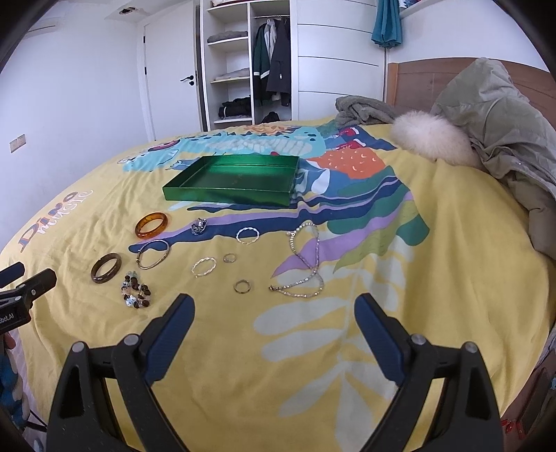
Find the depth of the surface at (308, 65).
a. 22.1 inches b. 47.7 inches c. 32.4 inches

b

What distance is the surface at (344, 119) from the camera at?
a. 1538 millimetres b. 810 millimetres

b

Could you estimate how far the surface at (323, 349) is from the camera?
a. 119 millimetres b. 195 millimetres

b

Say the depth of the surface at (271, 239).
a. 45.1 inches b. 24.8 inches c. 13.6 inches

c

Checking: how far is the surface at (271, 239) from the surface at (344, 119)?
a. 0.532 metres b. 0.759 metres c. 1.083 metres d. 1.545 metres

b

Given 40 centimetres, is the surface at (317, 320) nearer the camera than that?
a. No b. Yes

b

